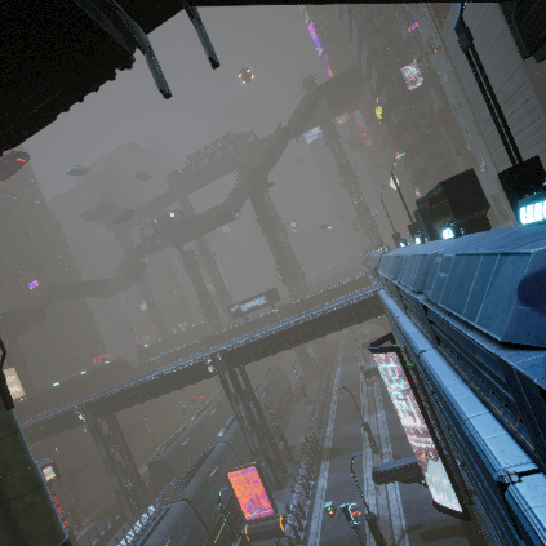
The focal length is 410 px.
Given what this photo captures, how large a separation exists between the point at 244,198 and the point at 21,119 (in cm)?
6122

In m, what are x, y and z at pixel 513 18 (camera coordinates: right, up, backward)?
(4.08, 4.35, -8.03)

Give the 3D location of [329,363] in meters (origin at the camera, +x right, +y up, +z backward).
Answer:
(8.62, -14.48, -65.51)

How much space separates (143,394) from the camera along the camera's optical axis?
3275cm

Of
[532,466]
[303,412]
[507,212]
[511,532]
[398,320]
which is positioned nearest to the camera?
[532,466]

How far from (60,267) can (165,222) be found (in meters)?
21.6

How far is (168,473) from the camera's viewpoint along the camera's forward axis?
3457 cm

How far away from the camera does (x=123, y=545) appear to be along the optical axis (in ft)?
99.0

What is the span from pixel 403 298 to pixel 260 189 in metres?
57.7

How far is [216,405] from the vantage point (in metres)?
50.6

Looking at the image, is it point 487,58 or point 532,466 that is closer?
point 532,466

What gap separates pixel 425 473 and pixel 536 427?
17635 millimetres

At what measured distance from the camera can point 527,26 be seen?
7.72 metres

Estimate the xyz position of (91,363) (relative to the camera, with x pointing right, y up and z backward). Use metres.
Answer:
(-33.79, -16.79, -72.01)

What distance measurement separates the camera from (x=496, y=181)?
38.9 m

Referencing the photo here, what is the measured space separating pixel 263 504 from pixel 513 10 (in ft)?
104

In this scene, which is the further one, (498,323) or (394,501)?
(394,501)

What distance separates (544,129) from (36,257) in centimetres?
7097

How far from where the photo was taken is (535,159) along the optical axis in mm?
8696

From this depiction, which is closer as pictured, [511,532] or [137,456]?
[511,532]

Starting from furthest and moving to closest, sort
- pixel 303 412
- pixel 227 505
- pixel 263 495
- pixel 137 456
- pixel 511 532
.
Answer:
pixel 137 456
pixel 303 412
pixel 263 495
pixel 227 505
pixel 511 532

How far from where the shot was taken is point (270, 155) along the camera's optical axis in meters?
65.0

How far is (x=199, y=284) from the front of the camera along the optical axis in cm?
7382
